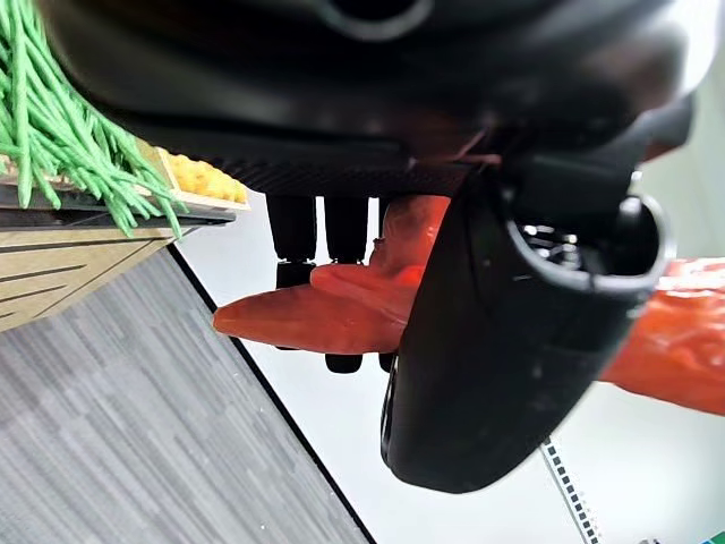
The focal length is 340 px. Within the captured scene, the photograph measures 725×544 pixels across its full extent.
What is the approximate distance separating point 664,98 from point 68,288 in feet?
3.189

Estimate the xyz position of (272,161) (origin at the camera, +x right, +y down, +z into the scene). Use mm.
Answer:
(-21, -24, 67)

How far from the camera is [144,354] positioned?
3.913 feet

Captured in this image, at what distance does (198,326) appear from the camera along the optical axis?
1595mm

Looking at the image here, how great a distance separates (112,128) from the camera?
39.0 cm

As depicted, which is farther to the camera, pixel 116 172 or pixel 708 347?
pixel 116 172

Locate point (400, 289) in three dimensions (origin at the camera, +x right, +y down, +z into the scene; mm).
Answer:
(6, 1, 107)

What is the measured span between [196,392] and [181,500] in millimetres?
409

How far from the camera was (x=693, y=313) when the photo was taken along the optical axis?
90 mm

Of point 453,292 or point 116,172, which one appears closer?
point 453,292

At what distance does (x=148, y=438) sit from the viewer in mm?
1030

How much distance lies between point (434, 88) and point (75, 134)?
0.437 m

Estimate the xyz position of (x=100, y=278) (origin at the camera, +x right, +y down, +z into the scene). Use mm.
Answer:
(-640, -19, 787)

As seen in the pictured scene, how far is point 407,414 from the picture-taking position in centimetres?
7.8

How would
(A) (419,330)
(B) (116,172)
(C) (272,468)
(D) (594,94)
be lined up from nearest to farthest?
1. (D) (594,94)
2. (A) (419,330)
3. (B) (116,172)
4. (C) (272,468)

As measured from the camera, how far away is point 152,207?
1.314 feet

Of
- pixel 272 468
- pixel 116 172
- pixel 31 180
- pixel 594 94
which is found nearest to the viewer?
pixel 594 94

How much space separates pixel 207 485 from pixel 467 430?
54.56 inches

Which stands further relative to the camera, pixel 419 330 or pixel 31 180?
pixel 31 180

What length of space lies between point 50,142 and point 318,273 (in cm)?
33.3

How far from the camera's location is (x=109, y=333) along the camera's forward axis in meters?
1.092

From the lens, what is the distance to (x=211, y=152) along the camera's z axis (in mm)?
63

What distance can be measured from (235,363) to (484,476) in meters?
1.846
